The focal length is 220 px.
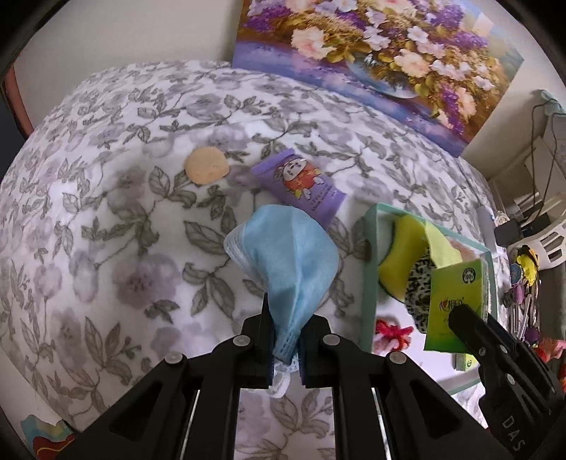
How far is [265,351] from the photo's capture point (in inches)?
2.91

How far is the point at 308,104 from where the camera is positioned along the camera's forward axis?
0.328 m

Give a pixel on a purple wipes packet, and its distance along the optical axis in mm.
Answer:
(301, 184), 224 mm

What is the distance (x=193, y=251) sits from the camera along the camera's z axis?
20.1cm

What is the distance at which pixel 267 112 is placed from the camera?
297mm

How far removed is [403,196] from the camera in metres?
0.289

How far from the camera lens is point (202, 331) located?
0.579ft

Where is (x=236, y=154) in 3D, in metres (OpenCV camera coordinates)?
(-0.058, -0.112, 0.255)

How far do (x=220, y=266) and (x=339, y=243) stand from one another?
130 mm

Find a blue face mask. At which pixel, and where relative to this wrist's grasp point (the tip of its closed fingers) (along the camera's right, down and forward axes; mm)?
(283, 255), offset (1, -29, -36)

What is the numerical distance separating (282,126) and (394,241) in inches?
8.49

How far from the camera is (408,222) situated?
0.230 meters

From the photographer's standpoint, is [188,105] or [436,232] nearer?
[436,232]

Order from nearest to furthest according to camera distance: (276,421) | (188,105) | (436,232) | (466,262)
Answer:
1. (466,262)
2. (276,421)
3. (436,232)
4. (188,105)

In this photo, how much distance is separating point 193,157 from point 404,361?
0.868 ft

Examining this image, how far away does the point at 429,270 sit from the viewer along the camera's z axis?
169 mm

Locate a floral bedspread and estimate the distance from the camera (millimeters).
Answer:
[105,197], 197 millimeters

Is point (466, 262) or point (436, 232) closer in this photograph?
point (466, 262)

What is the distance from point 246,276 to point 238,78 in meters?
0.379

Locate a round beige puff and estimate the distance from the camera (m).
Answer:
[207,166], 0.226 m

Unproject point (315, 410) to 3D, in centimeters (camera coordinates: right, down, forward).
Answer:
(3.2, 16.4, 16.6)
